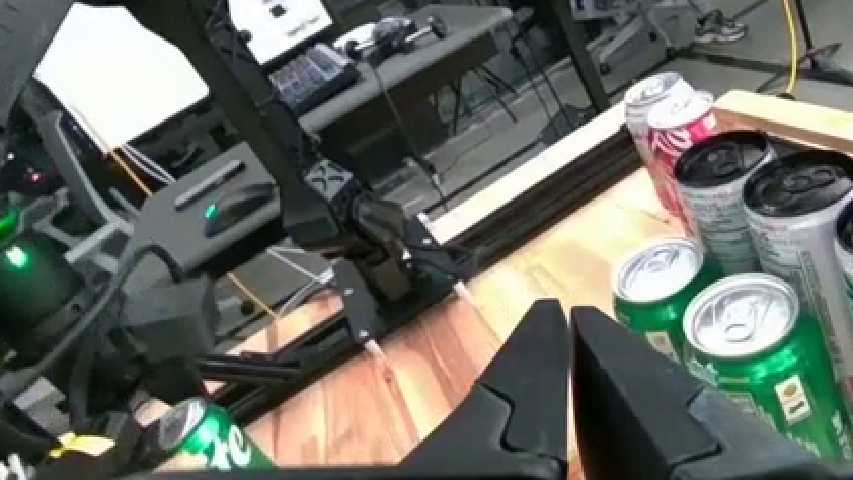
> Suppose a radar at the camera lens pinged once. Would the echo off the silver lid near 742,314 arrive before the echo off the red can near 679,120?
yes
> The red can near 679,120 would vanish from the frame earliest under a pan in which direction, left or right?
left
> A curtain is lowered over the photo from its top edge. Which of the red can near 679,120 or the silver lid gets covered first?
the red can
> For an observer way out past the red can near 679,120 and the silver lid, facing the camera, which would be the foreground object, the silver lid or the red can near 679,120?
the red can
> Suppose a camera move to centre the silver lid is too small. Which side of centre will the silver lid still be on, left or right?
right
